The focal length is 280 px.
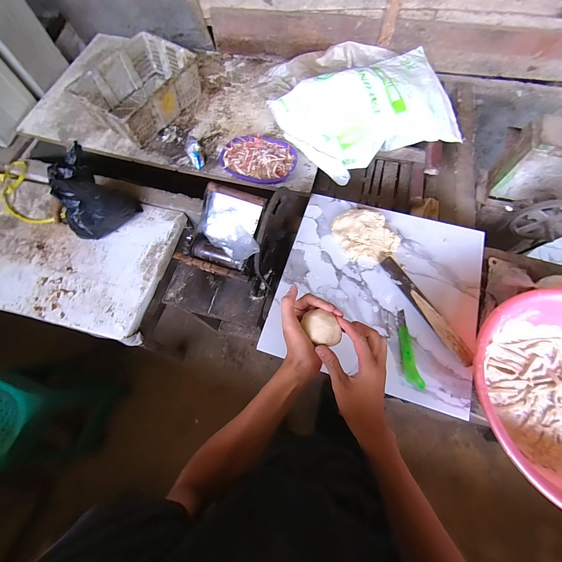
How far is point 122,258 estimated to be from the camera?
106.3cm

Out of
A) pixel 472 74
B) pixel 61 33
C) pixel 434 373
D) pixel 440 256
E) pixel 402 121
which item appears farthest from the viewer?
pixel 61 33

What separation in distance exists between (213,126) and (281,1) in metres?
0.64

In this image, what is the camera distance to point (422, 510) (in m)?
0.33

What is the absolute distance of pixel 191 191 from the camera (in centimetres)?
151.7

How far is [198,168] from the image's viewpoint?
1.17 meters

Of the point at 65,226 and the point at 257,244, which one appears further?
the point at 65,226

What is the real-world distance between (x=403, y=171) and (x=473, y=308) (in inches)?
35.11

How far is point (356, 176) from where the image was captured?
134.5cm

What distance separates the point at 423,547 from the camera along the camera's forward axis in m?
0.32

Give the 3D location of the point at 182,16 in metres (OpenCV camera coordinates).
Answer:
(-0.497, -1.333, 1.389)

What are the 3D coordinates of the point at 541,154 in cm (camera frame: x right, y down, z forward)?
(78.6, -38.3, 83.4)

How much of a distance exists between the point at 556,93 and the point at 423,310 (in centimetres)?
153.8

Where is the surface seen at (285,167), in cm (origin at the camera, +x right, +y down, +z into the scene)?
(1.9, -45.2, 109.5)

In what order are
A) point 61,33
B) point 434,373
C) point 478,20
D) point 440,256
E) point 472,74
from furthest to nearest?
point 61,33 → point 472,74 → point 478,20 → point 440,256 → point 434,373

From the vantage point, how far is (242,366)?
4.800ft

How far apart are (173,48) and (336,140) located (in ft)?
2.86

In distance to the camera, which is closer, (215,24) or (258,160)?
(258,160)

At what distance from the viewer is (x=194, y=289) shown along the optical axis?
0.98 m

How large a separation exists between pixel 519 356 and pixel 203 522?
748 millimetres

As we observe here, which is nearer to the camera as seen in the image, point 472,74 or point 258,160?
point 258,160

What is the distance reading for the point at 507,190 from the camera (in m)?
0.98

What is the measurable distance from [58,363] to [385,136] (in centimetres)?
184.4
